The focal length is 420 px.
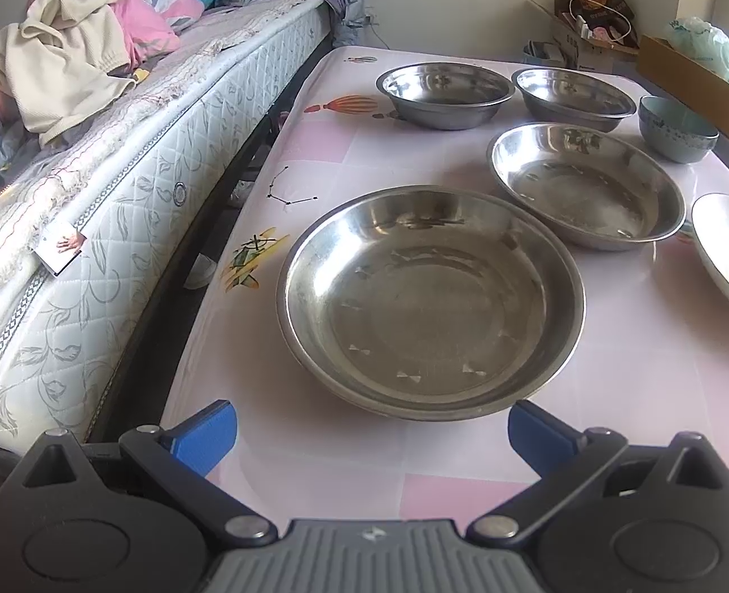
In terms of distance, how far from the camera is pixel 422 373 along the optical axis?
25.5cm

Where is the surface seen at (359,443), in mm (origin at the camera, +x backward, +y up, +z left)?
(-229, -83, 3)

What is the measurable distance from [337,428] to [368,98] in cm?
46.2

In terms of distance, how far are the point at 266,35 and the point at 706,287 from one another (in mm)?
1072

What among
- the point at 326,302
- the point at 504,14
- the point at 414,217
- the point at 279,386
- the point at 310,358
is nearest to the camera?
the point at 310,358

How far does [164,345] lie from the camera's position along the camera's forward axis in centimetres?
64.4

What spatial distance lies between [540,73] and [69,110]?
82.6 cm

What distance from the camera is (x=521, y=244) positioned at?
11.58 inches

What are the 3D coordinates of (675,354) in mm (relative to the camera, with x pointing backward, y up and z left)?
(-241, -41, -224)

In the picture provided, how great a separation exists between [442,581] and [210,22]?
1424mm

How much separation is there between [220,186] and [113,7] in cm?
57.8

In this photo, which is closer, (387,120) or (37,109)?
(387,120)

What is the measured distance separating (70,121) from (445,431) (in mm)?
755

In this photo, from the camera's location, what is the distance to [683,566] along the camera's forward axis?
3.9 centimetres

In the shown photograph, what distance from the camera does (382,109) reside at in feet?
1.68

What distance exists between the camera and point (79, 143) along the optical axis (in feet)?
1.45

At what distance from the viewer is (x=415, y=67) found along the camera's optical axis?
1.634 ft

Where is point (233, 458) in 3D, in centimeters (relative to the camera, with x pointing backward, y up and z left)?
(-22.7, -9.5, 7.8)

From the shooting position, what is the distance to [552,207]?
1.147 feet

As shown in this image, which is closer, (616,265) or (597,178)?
(616,265)

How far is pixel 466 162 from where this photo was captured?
410 mm

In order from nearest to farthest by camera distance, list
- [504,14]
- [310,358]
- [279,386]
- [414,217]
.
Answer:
[310,358], [279,386], [414,217], [504,14]
